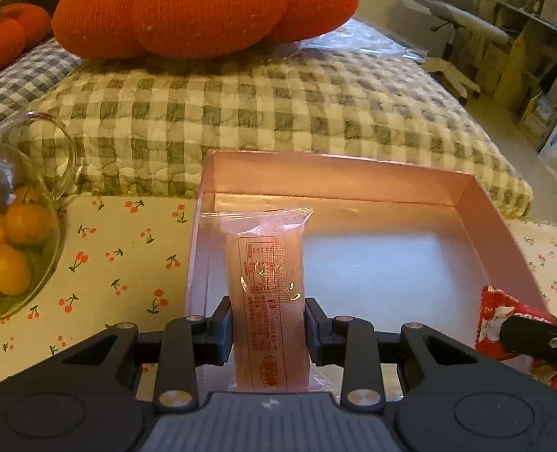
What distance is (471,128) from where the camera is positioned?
0.998 feet

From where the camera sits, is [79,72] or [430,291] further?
[79,72]

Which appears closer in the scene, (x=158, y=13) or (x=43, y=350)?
(x=43, y=350)

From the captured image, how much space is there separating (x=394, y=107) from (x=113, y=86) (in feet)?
0.882

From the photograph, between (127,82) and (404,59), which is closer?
(127,82)

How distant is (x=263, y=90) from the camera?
269 mm

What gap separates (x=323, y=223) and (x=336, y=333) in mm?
159

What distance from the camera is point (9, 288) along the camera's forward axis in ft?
0.532

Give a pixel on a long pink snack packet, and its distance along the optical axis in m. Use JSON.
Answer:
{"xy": [267, 283], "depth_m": 0.132}

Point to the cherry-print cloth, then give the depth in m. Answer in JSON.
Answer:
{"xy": [121, 261], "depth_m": 0.214}

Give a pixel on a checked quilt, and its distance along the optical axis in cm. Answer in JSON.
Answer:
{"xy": [272, 112], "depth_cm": 26.0}

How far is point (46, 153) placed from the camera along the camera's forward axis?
0.221m

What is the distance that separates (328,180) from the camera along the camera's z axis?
0.265 metres

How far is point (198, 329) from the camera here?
10.0 centimetres

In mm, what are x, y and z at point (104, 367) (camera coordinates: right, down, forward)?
(-43, 35, 64)

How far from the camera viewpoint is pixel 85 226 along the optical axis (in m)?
0.229

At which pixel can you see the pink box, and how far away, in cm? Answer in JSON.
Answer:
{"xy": [486, 214], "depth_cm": 25.1}

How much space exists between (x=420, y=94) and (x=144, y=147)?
11.52 inches

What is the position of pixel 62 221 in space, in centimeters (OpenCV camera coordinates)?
(-18.7, -0.5, 23.0)

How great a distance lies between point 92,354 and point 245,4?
0.258 metres

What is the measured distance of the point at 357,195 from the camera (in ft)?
0.906
